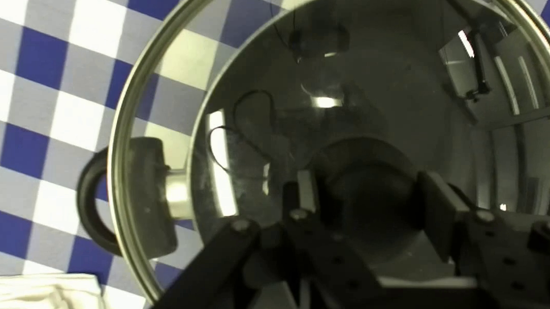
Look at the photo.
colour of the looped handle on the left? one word Black
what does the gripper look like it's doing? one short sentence It seems to be placing or lifting a glass lid on a pot.
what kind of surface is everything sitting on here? It's all on a blue and white checked cloth.
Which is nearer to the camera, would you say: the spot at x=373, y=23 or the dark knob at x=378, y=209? the dark knob at x=378, y=209
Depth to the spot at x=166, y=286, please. 15.1 in
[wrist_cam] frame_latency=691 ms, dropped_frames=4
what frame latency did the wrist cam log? 691 ms
